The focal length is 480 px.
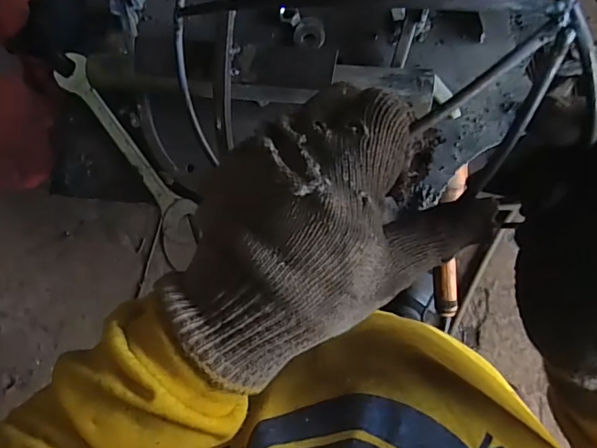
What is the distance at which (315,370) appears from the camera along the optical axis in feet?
0.927

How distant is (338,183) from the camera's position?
0.596ft

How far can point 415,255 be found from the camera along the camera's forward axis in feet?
0.706

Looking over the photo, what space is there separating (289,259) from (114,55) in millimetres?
338

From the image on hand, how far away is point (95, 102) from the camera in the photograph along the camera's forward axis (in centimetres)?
43.9

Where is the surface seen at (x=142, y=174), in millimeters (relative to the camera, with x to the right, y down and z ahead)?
(-141, -45, 429)

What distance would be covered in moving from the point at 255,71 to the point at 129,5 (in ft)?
0.552

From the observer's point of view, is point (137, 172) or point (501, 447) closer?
point (501, 447)

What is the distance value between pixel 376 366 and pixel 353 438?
2.14 inches

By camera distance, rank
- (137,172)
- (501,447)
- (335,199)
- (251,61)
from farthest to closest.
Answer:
(137,172)
(251,61)
(501,447)
(335,199)

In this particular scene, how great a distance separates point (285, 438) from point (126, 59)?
35.6cm

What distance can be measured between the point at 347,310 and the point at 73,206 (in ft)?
4.242

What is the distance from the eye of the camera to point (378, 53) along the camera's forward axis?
421 mm

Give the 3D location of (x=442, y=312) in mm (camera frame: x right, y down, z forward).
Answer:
(202, 123, 685)

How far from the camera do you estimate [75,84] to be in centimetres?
44.3

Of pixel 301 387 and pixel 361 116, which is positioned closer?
pixel 361 116

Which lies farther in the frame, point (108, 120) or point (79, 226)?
point (79, 226)

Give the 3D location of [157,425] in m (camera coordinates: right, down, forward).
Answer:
(-0.062, 0.089, 0.213)

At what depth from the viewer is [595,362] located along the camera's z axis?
211 millimetres

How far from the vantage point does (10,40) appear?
0.908 meters

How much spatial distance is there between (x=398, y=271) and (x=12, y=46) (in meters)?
0.997

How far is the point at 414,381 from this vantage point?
0.273 m

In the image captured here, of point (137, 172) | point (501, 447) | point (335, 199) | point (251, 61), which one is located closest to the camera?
point (335, 199)
